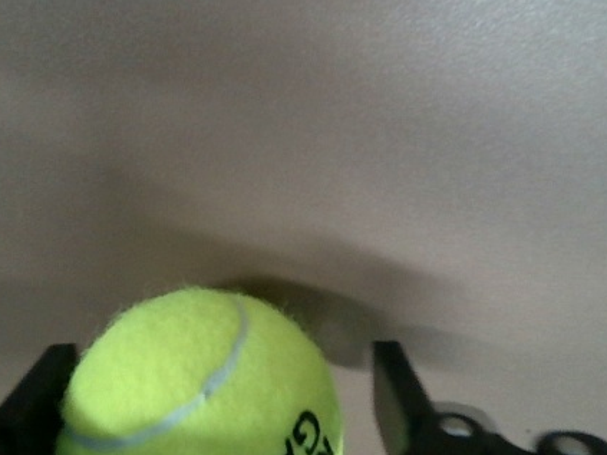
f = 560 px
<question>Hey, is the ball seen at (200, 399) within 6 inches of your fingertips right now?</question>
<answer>yes</answer>
